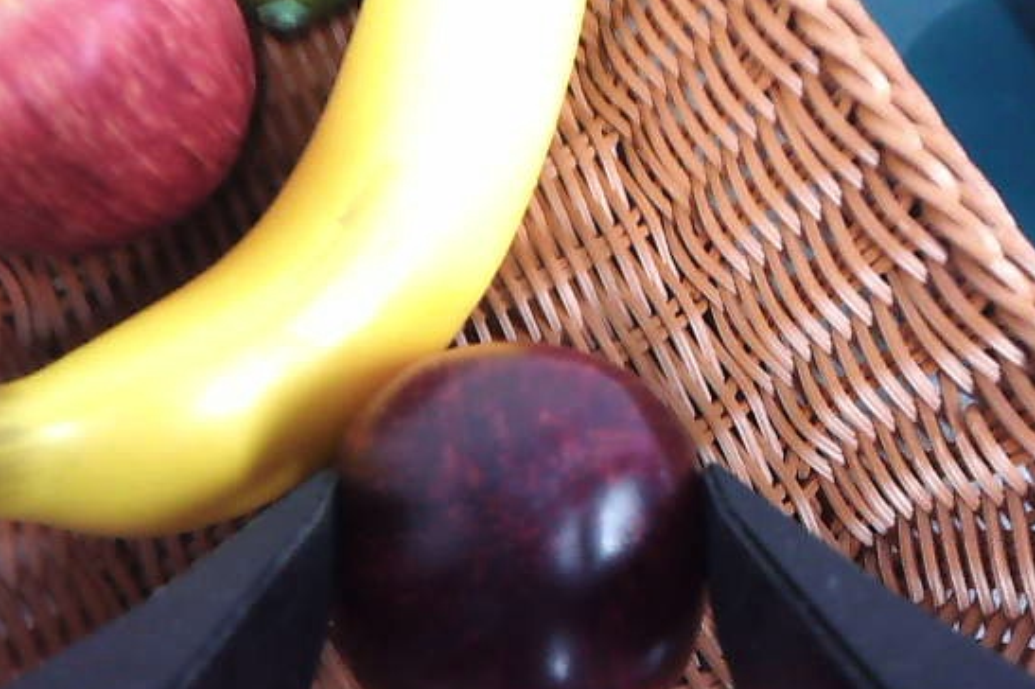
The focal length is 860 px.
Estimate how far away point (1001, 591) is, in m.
0.152
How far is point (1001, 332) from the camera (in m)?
0.143
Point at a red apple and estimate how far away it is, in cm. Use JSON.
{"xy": [67, 40], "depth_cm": 12.9}
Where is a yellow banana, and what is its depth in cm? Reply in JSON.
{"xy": [377, 192], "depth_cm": 14.7}
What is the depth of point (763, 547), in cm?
9.6
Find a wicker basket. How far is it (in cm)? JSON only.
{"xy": [812, 267], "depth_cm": 16.8}
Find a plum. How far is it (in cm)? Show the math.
Location: (521, 542)
Edge pixels: (335, 542), (702, 542)
Span in pixels = 702 − 335 = 367 px
Physical span ≈ 4.8 cm
Distance = focal length × physical span ÷ span in pixels = 860 × 4.8 ÷ 367 = 11.2 cm
